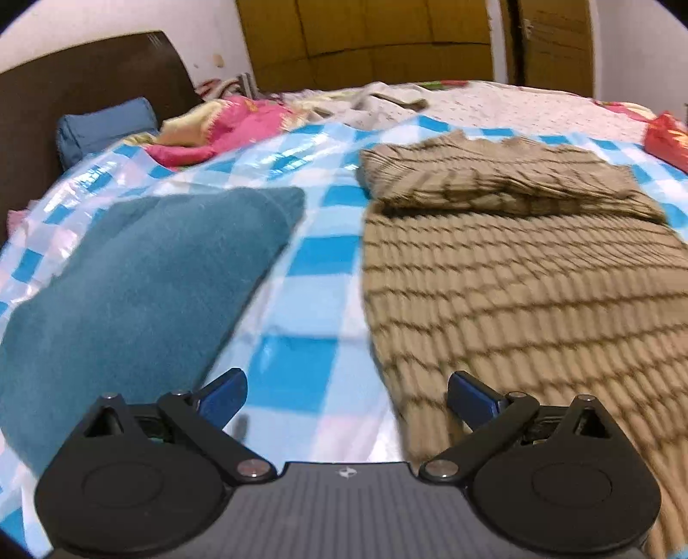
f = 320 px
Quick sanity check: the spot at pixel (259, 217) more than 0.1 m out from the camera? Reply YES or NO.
YES
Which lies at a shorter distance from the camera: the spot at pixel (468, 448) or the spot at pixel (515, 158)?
the spot at pixel (468, 448)
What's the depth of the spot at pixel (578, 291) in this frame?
0.167 m
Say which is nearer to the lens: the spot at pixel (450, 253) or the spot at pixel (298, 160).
the spot at pixel (450, 253)
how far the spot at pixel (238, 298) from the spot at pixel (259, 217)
0.072 m
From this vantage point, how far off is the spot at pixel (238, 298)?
0.217 m
